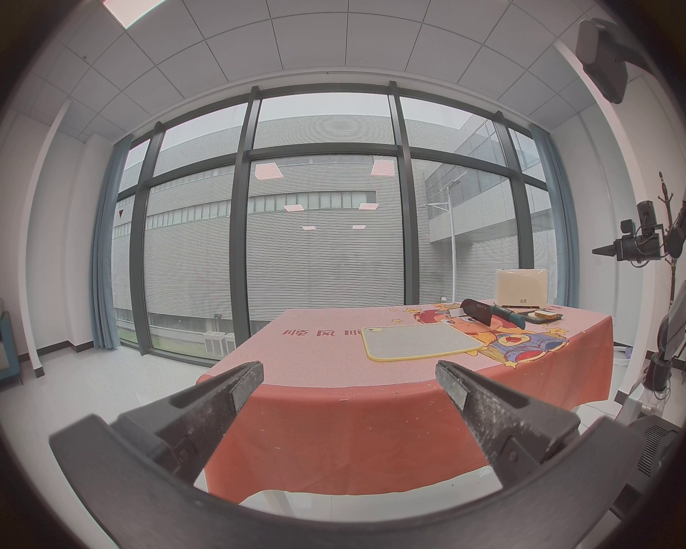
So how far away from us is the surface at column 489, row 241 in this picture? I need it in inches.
Looks like 63.4 inches.
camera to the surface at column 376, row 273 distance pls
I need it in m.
The surface at column 376, row 273 sits about 1.615 metres away.
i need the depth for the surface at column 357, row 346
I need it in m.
The depth is 0.408 metres.
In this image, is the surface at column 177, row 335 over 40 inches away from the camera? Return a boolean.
True
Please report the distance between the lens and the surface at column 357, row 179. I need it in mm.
Looks like 1583 millimetres.
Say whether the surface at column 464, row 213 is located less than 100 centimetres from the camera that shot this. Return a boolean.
False
